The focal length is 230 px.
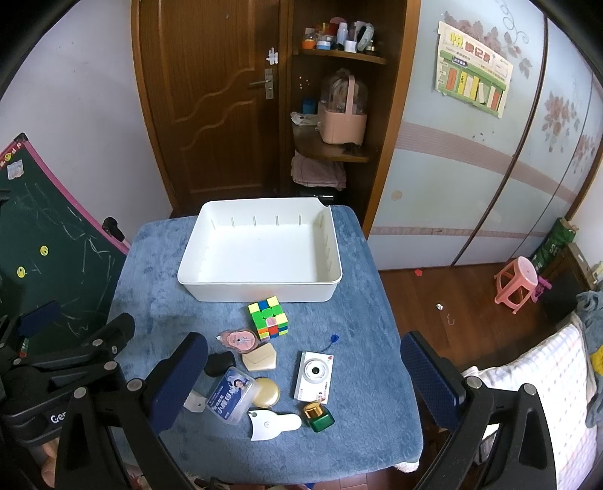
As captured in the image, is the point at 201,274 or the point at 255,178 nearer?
the point at 201,274

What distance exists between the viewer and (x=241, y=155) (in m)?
1.303

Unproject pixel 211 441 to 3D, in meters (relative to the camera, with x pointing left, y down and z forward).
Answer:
(0.157, 0.294, 0.287)

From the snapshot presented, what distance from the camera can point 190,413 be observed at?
0.312 m

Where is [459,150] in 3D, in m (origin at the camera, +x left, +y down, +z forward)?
(-0.636, -0.479, 0.718)

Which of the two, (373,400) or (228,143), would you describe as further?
(228,143)

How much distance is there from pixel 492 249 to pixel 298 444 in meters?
1.738

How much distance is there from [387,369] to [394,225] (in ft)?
2.703

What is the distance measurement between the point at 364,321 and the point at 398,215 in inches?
28.83

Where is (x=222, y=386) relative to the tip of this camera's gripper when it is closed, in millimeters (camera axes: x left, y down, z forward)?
(136, 158, 196)

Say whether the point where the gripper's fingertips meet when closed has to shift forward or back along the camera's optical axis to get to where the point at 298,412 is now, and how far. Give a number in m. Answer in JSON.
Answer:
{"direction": "forward", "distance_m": 0.203}

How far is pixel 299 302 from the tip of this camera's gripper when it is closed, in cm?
33.6

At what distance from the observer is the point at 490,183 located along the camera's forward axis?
843 mm

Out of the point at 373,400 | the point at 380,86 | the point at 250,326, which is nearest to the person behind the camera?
the point at 373,400

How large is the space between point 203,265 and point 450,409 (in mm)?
536

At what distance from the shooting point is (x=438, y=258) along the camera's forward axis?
1312 millimetres

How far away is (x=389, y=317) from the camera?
44.5cm

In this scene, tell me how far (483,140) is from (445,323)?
989mm

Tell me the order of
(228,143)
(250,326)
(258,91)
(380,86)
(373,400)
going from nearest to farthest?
1. (373,400)
2. (250,326)
3. (380,86)
4. (258,91)
5. (228,143)

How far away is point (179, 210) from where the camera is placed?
155.1 cm

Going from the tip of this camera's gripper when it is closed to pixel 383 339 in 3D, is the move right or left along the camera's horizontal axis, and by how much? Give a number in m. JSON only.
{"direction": "right", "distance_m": 0.151}

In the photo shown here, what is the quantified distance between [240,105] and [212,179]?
0.548 m

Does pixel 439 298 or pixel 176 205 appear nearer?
pixel 439 298

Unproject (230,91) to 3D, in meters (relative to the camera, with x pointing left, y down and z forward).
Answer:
(0.410, -0.963, 0.961)

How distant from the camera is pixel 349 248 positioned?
0.557 m

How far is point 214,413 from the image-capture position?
0.295 meters

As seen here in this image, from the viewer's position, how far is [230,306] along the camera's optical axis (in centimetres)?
45.2
